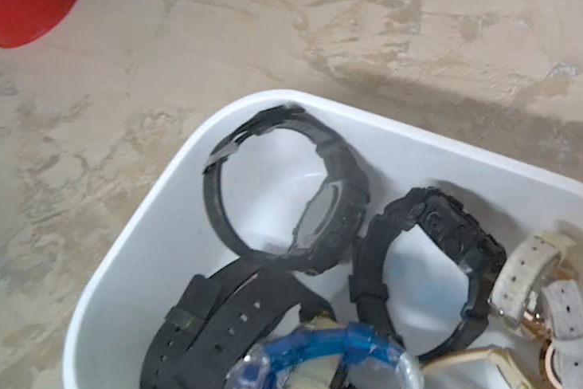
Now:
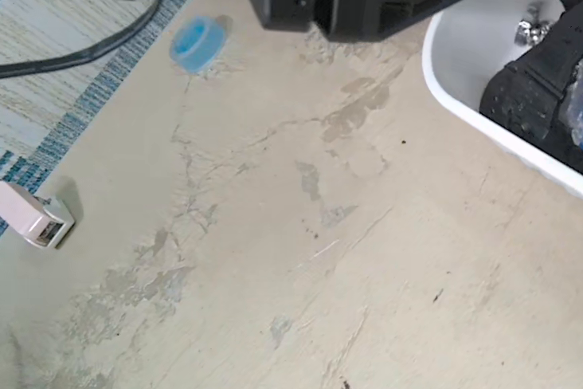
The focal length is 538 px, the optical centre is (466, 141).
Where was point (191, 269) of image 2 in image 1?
out of view
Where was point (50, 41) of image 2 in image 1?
out of view
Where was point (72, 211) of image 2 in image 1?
out of view
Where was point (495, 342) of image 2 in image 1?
out of view
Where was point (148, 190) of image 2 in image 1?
out of view
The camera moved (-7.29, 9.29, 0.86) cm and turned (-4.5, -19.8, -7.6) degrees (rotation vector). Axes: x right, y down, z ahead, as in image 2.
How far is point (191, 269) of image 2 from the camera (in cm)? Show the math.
Same point in image 1: out of view, so can't triangulate
Depth: about 38.6 cm
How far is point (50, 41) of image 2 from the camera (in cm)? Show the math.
Same point in image 1: out of view, so can't triangulate
Depth: about 58.1 cm
